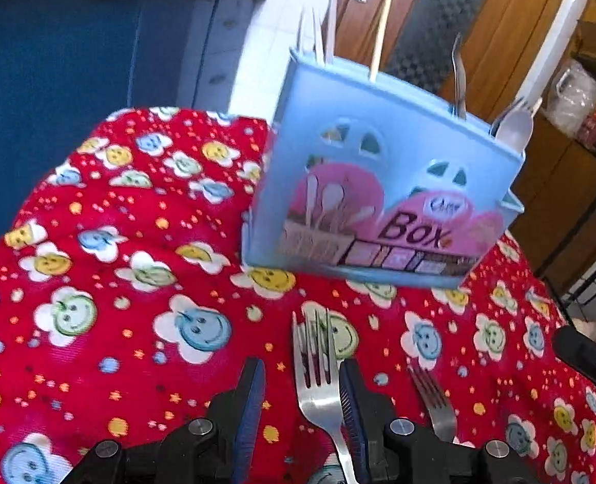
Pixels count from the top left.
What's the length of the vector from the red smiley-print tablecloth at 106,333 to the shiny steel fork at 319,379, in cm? Around 11.6 centimetres, point to point.
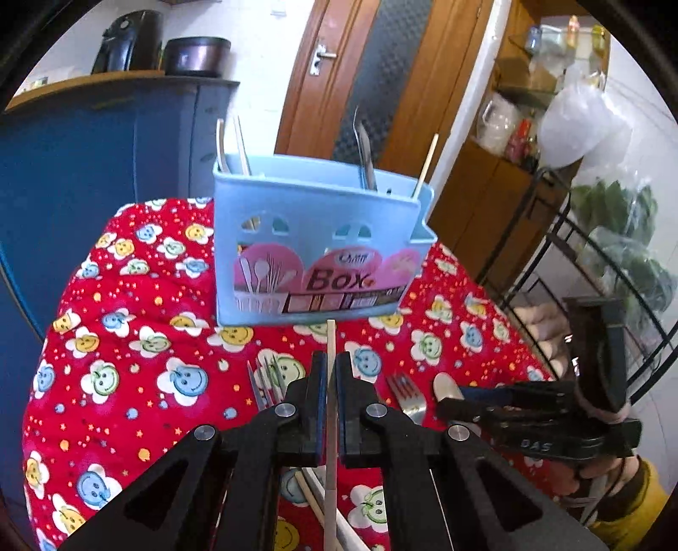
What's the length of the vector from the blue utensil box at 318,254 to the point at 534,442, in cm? Around 19.5 centimetres, point to point.
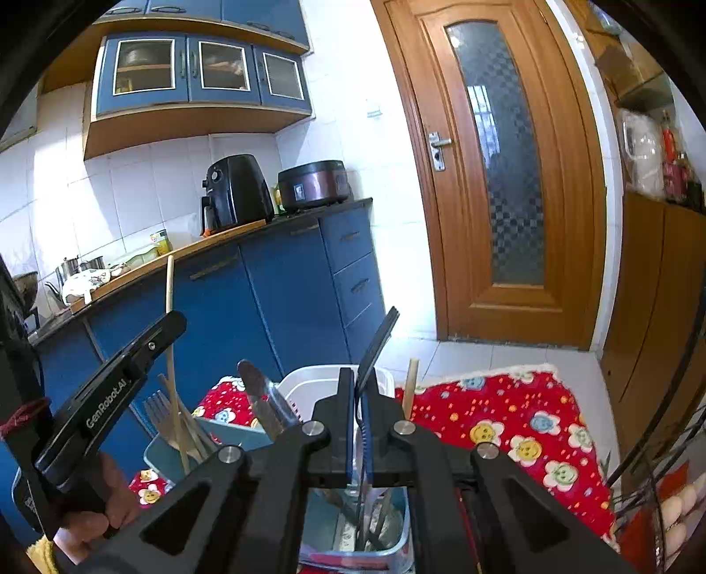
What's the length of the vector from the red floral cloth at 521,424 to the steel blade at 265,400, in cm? Around 27.6 centimetres, point to point.
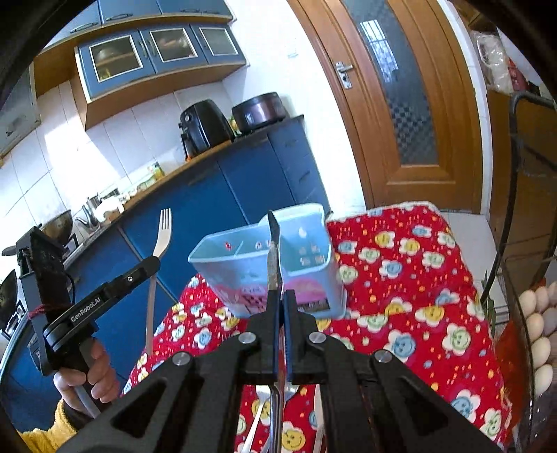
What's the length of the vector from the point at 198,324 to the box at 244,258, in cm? Around 21.5 centimetres, point to point.
